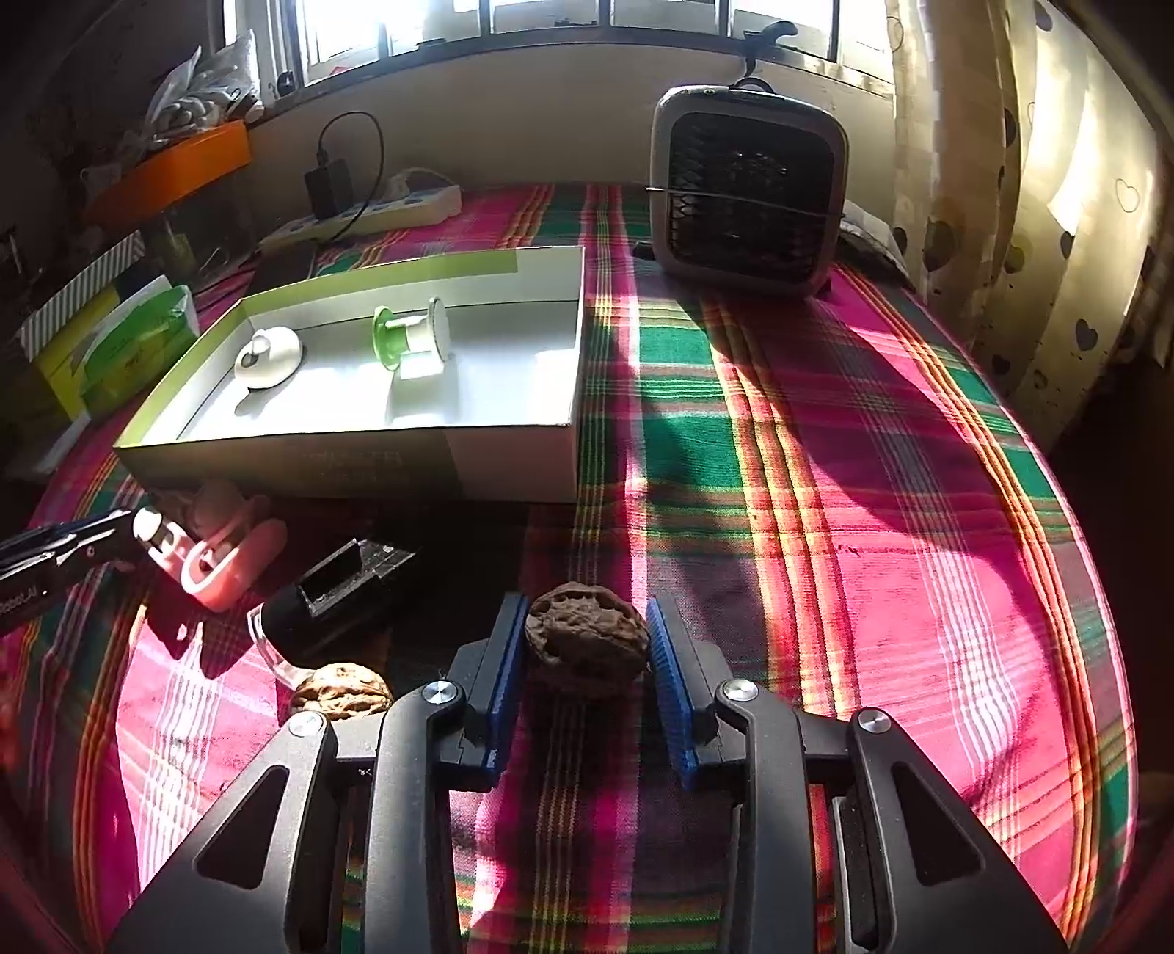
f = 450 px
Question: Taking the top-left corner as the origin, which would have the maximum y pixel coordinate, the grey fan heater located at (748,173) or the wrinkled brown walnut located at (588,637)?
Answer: the wrinkled brown walnut

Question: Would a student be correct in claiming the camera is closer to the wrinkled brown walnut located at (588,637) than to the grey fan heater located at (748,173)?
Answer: yes

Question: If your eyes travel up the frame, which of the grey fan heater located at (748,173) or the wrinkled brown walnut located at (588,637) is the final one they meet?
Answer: the grey fan heater

